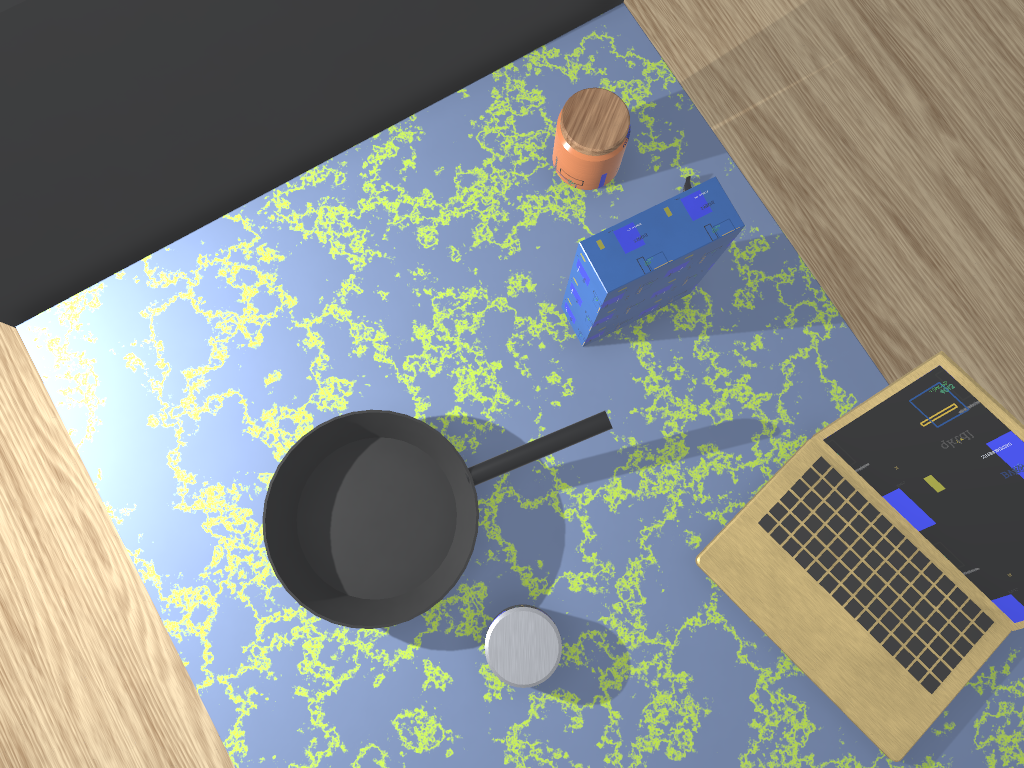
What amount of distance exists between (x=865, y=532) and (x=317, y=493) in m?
0.638

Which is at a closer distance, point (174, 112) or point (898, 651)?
point (174, 112)

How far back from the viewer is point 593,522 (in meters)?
0.890

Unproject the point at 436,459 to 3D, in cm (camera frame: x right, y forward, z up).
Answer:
(-8.9, 89.3, -8.9)

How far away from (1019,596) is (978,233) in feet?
3.442

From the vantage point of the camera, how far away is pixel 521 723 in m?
0.849

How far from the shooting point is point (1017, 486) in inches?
30.39

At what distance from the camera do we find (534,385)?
91.9 cm

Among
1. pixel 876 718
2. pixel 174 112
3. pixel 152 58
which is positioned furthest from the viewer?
pixel 876 718

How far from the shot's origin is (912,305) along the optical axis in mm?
1583

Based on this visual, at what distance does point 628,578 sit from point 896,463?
1.066ft

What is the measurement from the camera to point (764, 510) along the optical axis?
884mm

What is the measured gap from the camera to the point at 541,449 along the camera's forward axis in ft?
2.772

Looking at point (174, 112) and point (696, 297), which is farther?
point (696, 297)

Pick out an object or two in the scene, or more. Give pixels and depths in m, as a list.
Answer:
- box (648, 260): 0.720 m
- jar (591, 138): 0.869 m

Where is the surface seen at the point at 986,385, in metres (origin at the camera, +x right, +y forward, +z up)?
(0.970, 1.554, -0.003)

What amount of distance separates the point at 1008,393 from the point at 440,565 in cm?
130.1

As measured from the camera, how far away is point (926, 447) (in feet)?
2.667
